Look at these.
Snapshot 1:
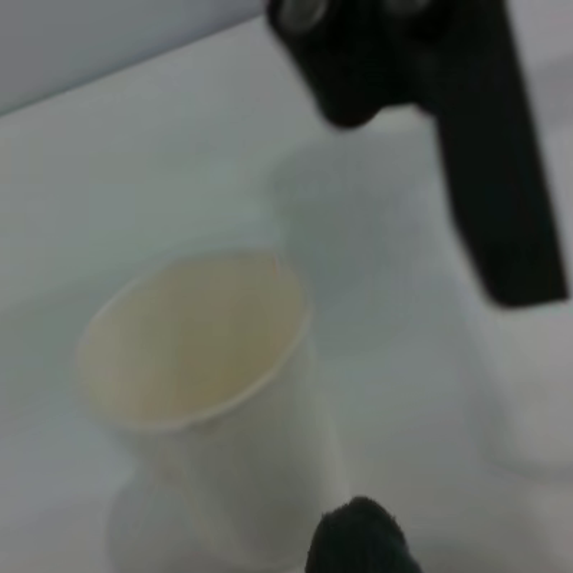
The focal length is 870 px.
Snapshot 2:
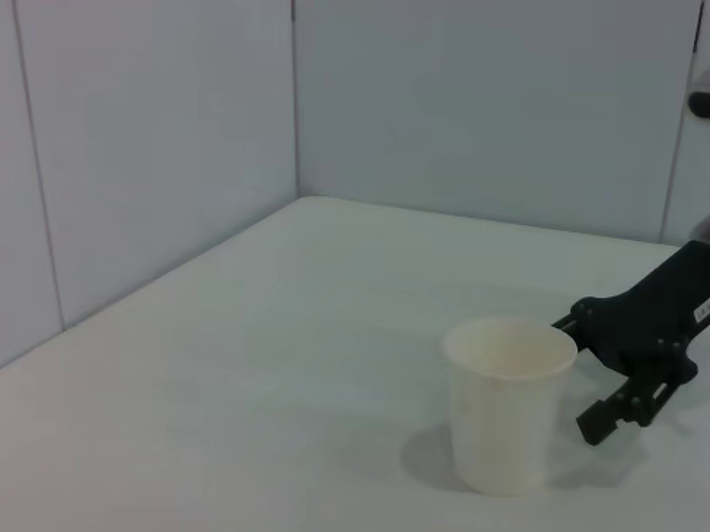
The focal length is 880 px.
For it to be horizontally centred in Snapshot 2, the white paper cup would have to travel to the left.
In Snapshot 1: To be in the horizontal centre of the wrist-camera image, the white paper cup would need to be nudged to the right.
